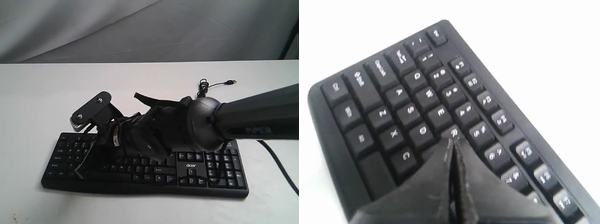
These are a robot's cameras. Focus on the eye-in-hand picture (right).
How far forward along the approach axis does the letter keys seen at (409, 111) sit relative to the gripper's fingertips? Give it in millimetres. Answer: approximately 62 mm
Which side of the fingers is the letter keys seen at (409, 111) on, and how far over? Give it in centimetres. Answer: left 3.2 cm
